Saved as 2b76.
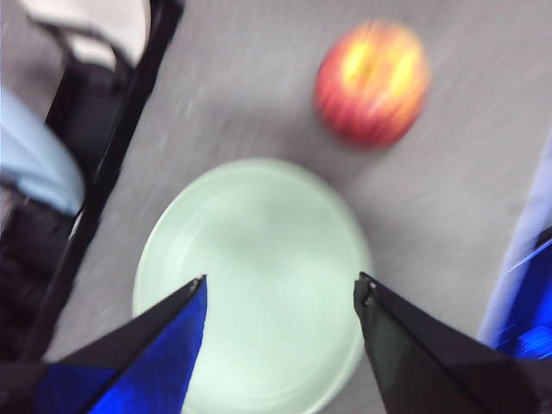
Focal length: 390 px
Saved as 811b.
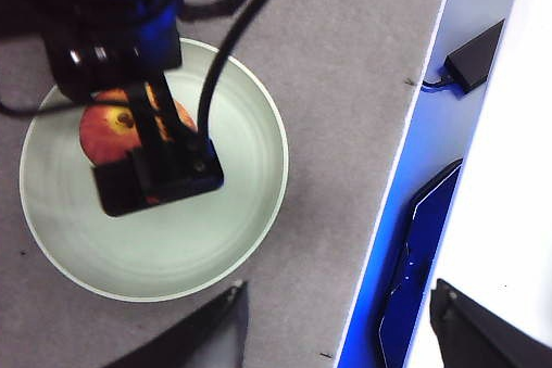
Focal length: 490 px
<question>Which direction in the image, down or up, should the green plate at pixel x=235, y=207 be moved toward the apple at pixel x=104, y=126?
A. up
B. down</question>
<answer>A.</answer>
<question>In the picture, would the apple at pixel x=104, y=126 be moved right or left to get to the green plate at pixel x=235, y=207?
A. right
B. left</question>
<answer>A.</answer>
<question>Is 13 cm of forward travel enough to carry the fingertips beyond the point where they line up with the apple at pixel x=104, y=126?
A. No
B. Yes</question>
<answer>A.</answer>
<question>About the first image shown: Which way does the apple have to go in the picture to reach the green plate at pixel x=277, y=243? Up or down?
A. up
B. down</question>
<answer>B.</answer>
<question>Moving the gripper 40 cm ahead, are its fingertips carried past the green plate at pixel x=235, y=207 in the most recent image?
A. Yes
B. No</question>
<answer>A.</answer>
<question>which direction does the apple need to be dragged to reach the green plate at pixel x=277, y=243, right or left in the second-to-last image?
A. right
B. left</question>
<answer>B.</answer>
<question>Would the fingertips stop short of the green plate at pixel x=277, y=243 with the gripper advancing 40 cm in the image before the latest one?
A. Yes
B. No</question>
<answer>B.</answer>
